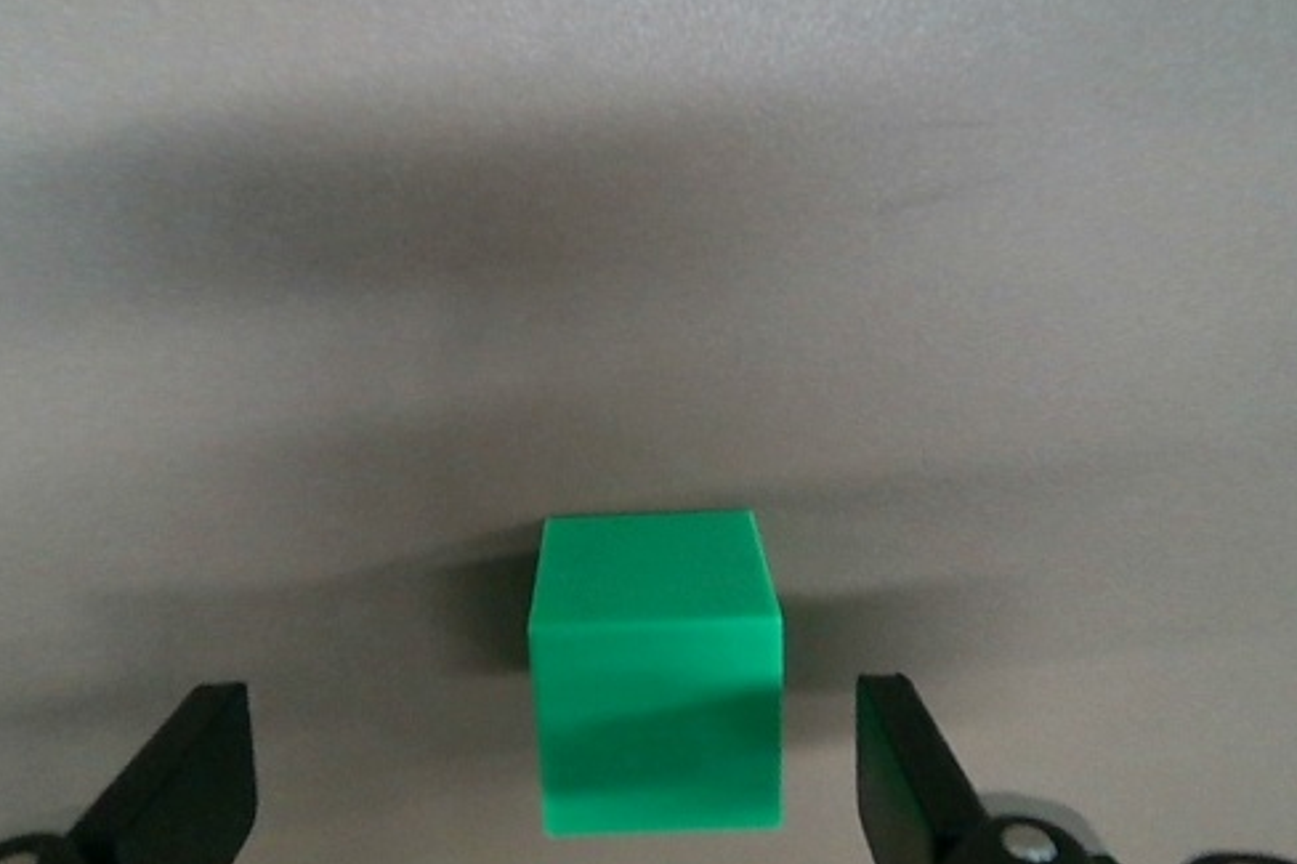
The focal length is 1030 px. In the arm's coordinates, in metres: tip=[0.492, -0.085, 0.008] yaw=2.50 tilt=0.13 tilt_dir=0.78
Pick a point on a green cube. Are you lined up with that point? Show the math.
Green cube: at (655, 623)
Spot straight below the gripper: (555, 697)
Offset right in the picture ≈ 0.015 m
Offset up in the picture ≈ 0.025 m
Picture right, in the arm's axes = (cos(yaw), sin(yaw)) = (cos(2.50), sin(2.50)) = (-0.801, 0.598)
Picture up, in the arm's axes = (-sin(yaw), cos(yaw)) = (-0.598, -0.801)
Move = offset right × picture right + offset up × picture up = 0.015 × (-0.801, 0.598) + 0.025 × (-0.598, -0.801) = (-0.027, -0.011) m
Goal = tip + move = (0.492, -0.085) + (-0.027, -0.011) = (0.465, -0.096) m
Distance to move = √((-0.027)² + (-0.011)²) = 0.029 m
Lined up (within 0.02 m)? 0.029 ≥ 0.02, so no
